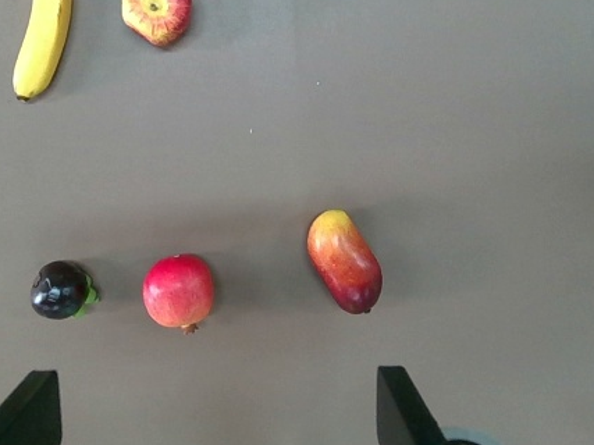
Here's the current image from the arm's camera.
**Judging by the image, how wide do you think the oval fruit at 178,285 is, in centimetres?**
roughly 7.4 centimetres

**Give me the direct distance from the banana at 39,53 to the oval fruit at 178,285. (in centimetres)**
roughly 28.0 centimetres

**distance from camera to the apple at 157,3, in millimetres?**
roughly 523 millimetres

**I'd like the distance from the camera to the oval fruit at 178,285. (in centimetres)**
roughly 56.0 centimetres

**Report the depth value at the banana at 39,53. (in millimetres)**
roughly 554 millimetres

